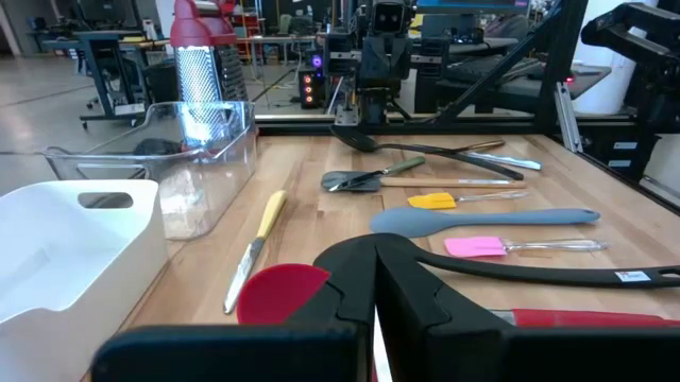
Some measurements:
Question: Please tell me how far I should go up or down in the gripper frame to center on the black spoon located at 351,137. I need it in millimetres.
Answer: For the arm to point straight at the black spoon located at 351,137, its up/down shift in the tool frame is 34 millimetres down.

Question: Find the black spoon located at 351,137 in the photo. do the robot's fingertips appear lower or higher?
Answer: In the photo, the robot's fingertips appear lower than the black spoon located at 351,137.

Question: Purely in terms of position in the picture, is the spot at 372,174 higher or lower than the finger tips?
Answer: In the picture, the spot at 372,174 appears higher than the finger tips.

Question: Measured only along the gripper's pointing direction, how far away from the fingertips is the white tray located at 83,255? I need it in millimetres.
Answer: In the pointing direction, the distance still to close between the jaws and the white tray located at 83,255 is 170 millimetres.

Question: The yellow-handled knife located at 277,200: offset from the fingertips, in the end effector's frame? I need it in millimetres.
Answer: The hand-frame displacement from the fingertips to the yellow-handled knife located at 277,200 is 77 millimetres to the left, 70 millimetres down and 232 millimetres forward.

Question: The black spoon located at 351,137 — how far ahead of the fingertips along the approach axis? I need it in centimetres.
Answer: Only counting the approach direction, the black spoon located at 351,137 is forward of the fingertip plane by 38.0 centimetres.

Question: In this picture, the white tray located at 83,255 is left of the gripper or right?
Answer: With respect to the fingers, the white tray located at 83,255 is located on the left.

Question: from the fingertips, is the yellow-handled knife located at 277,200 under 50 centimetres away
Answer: Yes

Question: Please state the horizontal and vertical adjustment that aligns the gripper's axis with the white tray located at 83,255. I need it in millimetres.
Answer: To line the gripper up with the white tray located at 83,255 in its own frame, it should move 243 millimetres to the left and 100 millimetres down.

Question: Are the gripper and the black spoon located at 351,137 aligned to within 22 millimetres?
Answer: No

